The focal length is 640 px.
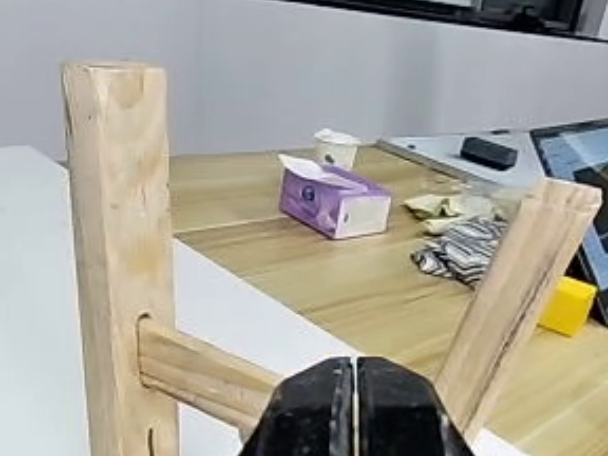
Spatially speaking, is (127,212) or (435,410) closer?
(435,410)

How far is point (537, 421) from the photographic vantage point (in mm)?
444

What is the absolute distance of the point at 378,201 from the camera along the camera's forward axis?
0.779 m

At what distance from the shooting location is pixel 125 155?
0.629 ft

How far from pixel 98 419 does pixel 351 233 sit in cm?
58.0

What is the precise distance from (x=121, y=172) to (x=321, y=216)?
58.7 centimetres

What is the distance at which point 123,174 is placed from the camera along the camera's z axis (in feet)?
0.629

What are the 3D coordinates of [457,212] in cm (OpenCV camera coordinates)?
(19.9, -2.0, 83.9)

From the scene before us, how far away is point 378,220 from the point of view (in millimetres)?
786

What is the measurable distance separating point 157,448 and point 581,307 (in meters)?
0.467

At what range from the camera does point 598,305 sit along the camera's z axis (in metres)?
0.610

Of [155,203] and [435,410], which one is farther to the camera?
[155,203]

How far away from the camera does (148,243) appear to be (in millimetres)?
203

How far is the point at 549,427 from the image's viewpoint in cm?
43.6

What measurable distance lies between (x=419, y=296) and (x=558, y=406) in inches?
7.76

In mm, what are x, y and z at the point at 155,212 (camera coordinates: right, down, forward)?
(-45, -4, 203)

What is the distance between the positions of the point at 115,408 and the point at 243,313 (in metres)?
0.333

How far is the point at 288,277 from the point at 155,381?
442 millimetres

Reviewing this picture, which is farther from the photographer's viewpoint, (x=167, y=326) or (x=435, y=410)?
(x=167, y=326)

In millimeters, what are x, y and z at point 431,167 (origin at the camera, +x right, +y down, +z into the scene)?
(211, -96, 1081)

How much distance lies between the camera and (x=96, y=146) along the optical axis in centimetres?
18.5
